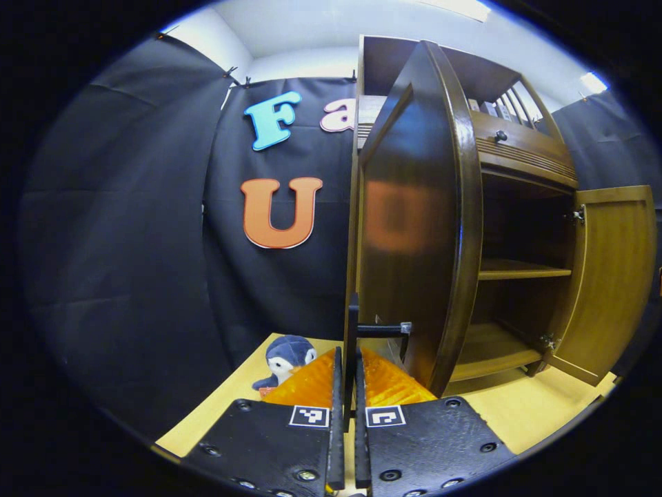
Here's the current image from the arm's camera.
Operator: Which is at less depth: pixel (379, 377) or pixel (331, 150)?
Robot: pixel (379, 377)
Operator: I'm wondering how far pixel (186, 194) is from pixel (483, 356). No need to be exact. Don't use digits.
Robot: one thousand thirty-seven millimetres
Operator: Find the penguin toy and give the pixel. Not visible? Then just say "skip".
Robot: (285, 356)
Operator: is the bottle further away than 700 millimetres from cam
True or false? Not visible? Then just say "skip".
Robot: skip
